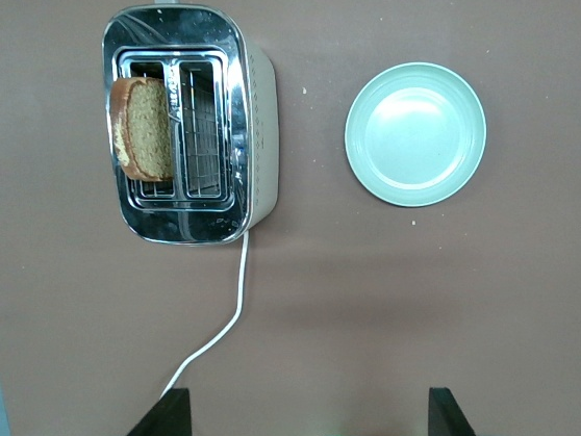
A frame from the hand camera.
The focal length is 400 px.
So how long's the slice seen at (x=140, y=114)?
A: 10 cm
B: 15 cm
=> A: 10 cm
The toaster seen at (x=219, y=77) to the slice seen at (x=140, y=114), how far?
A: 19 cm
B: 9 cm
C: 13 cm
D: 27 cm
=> B: 9 cm
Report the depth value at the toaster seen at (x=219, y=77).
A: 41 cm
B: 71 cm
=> A: 41 cm
